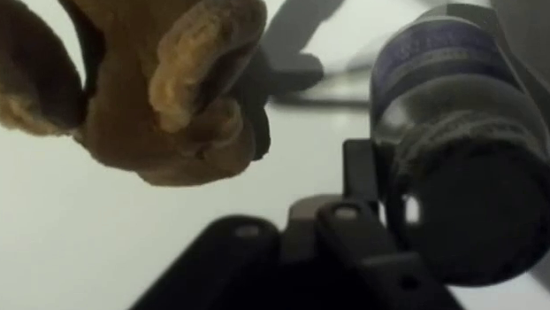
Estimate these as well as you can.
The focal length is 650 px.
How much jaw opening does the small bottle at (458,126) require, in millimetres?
I'd estimate 41 millimetres.
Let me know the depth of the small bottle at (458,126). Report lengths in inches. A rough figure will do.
It's about 6 inches away.
